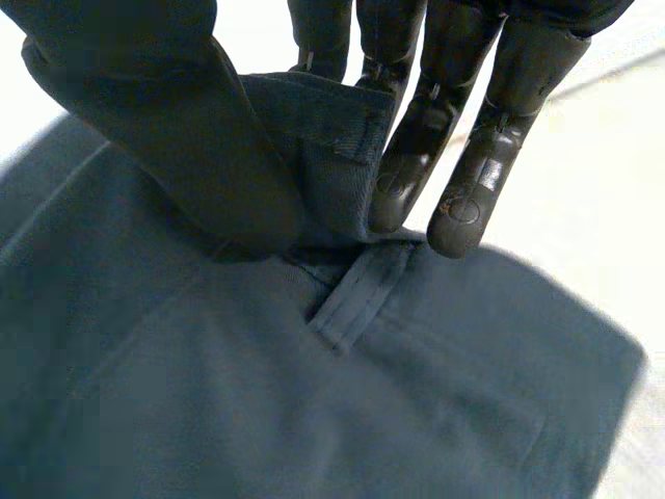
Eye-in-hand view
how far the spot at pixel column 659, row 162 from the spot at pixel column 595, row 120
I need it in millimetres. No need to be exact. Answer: 122
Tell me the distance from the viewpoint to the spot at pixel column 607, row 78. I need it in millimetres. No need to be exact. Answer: 675
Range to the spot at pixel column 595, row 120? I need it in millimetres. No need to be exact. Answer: 665
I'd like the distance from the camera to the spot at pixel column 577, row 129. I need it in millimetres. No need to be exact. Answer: 679
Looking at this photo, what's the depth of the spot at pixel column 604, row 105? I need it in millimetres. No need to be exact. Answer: 665
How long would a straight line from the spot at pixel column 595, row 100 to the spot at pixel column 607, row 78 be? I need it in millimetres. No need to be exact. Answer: 40
